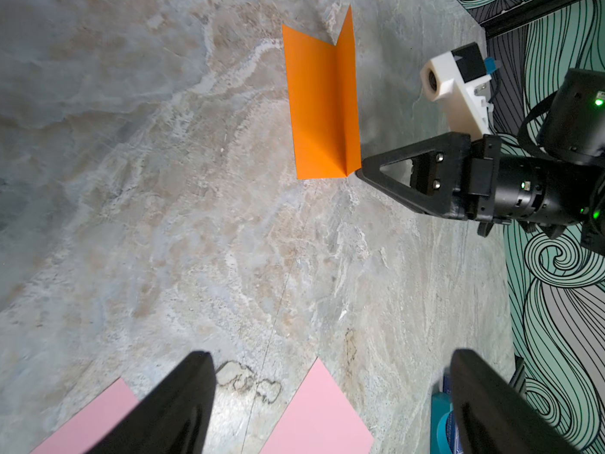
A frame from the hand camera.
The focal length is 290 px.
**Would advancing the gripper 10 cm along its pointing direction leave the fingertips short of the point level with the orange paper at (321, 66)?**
Yes

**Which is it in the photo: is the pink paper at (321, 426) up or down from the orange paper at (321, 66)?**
down

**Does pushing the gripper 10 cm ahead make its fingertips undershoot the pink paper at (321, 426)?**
No

